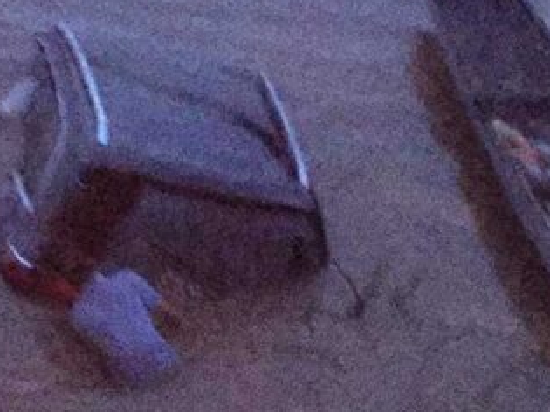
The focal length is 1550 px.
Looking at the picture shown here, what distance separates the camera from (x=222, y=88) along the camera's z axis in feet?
34.6

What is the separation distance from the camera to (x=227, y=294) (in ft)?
31.4

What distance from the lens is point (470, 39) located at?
42.0 ft

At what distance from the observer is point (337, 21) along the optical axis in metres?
13.2

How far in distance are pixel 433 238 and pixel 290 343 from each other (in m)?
1.77

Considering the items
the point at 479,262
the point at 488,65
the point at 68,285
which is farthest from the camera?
the point at 488,65

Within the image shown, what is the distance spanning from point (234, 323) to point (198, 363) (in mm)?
464

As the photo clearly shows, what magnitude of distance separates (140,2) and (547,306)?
4.43m

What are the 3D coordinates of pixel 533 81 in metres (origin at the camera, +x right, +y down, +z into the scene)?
(2.04, -0.99, 12.47)

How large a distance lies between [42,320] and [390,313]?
7.50ft

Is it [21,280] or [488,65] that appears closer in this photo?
[21,280]

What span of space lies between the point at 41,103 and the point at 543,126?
13.0 feet

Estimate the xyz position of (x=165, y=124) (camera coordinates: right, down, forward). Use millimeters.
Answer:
(-675, -499, 9527)

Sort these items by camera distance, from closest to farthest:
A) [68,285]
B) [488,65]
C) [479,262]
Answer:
[68,285] → [479,262] → [488,65]

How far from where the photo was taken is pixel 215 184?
9.12m

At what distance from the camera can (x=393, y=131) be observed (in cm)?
1194

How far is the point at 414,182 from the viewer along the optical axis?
1138 cm

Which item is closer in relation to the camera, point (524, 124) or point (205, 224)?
point (205, 224)

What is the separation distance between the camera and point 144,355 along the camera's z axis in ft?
28.6

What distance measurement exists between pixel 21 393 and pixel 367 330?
2.33 metres

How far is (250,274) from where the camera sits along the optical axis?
9.63m

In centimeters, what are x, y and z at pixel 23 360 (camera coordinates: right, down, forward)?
(-144, 88, 882)
